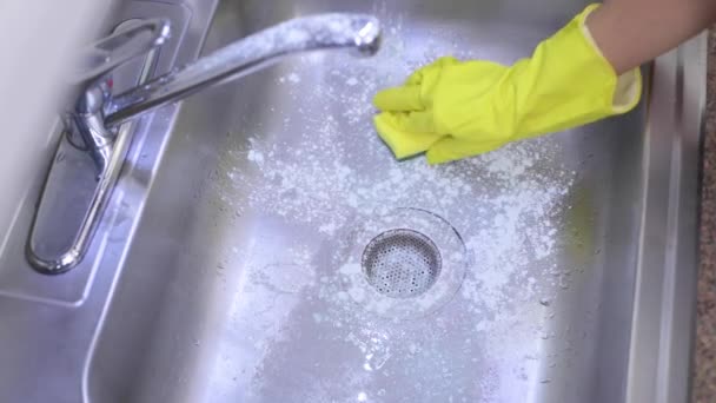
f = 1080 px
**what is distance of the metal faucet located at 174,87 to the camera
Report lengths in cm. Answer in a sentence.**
Measured from the camera, the metal faucet located at 174,87 is 79.4 centimetres away.

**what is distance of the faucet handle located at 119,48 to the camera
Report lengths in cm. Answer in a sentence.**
Measured from the camera, the faucet handle located at 119,48 is 78.8 centimetres away.

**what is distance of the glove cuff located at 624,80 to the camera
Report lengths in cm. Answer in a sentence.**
Measured from the camera, the glove cuff located at 624,80 is 96.3 centimetres away.

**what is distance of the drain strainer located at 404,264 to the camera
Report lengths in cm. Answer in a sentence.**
Measured from the camera, the drain strainer located at 404,264 is 105.8 centimetres away.

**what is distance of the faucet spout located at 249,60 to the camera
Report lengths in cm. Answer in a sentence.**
Measured from the camera, the faucet spout located at 249,60 is 73.9 centimetres away.

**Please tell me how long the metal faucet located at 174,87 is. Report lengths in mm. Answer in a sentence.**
The length of the metal faucet located at 174,87 is about 304 millimetres.

